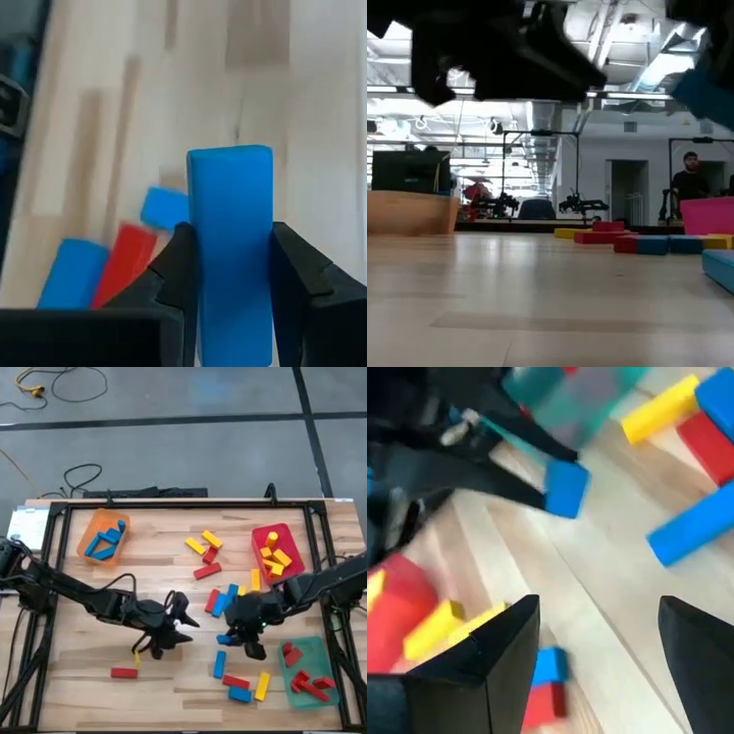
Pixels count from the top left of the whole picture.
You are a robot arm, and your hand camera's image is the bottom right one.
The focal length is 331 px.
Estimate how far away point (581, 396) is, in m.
0.325
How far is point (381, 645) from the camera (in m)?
0.360
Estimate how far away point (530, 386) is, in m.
0.414
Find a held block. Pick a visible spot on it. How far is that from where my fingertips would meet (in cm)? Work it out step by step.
Where the fingertips would meet: at (602, 611), depth ≈ 11.0 cm
Held block: at (568, 487), depth ≈ 15.7 cm
Ahead = object depth - fingertip depth = 15.7 - 11.0 = 4.7 cm
Right of the fingertips ≈ -1.2 cm
Down from the fingertips ≈ -5.0 cm
Straight-line distance = √(ahead² + right² + down²) = √(4.7² + (-1.2)² + (-5.0)²) = 7.0 cm
